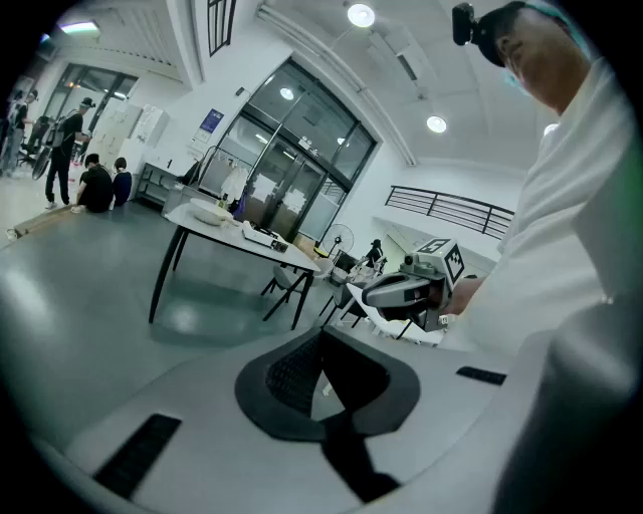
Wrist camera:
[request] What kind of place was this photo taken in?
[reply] A large indoor room with white walls
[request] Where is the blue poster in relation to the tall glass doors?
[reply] The blue poster is on the wall to the left of the glass doors.
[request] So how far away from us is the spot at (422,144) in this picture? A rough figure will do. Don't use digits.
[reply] Three hundred forty-four centimetres
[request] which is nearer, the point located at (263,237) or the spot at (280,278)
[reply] The point located at (263,237)
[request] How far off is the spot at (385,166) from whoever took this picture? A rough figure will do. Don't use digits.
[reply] Four hundred twenty-six centimetres
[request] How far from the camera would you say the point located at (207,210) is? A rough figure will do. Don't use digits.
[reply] Seventy-six centimetres
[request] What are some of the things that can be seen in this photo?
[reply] There are several people, a table with dark legs, chairs, glass doors, a standing fan, ceiling lights and a handheld device with a black-and-white marker.
